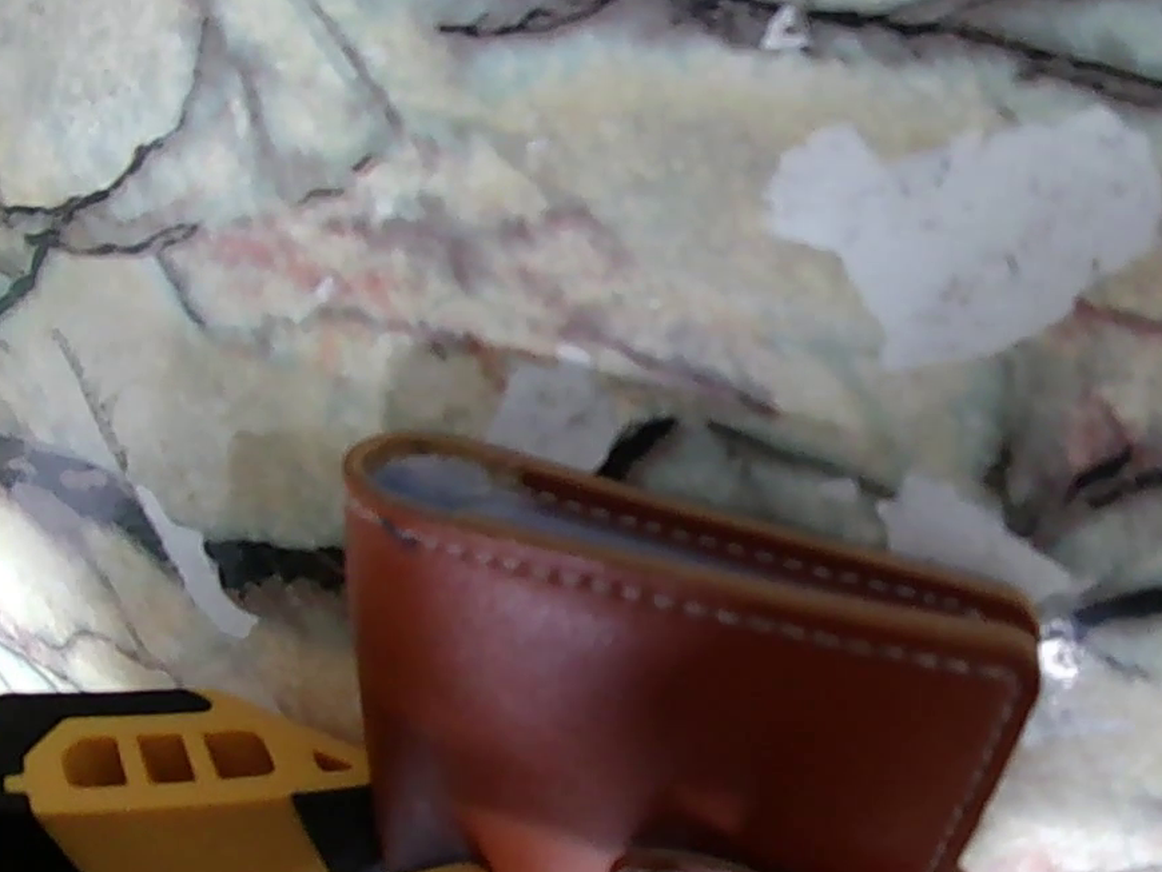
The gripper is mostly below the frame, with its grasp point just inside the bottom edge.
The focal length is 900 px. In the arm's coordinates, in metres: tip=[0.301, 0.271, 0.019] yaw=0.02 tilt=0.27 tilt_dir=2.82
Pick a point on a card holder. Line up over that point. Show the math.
Card holder: at (600, 675)
Going straight down, the gripper lands at: (731, 861)
Offset right in the picture ≈ -0.014 m
Offset up in the picture ≈ 0.024 m
Picture right, in the arm's axes = (cos(yaw), sin(yaw)) = (cos(0.02), sin(0.02)) = (1.000, 0.020)
Picture up, in the arm's axes = (-sin(yaw), cos(yaw)) = (-0.020, 1.000)
Move = offset right × picture right + offset up × picture up = -0.014 × (1.000, 0.020) + 0.024 × (-0.020, 1.000) = (-0.014, 0.024) m
New position = tip + move = (0.301, 0.271) + (-0.014, 0.024) = (0.287, 0.295) m
Distance to move = √((-0.014)² + 0.024²) = 0.028 m
Lined up before the move (within 0.02 m)? 0.028 ≥ 0.02, so no
